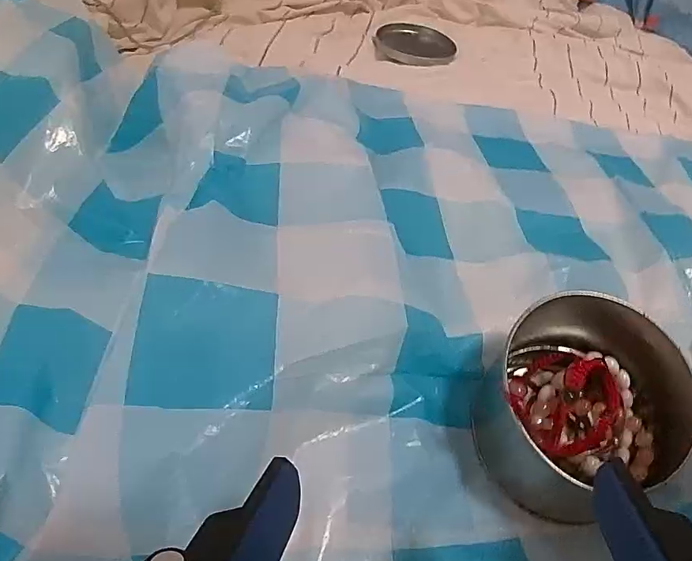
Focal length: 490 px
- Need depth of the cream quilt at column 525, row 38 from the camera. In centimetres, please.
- 61.8cm
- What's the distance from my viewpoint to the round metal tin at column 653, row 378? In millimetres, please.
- 201mm
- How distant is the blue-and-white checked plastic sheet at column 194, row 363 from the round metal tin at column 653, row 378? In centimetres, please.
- 20.9cm
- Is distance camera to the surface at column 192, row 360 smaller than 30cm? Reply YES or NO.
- YES
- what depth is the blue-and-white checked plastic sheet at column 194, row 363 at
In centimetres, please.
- 17.3cm
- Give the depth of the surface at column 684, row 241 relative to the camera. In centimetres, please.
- 30.5cm
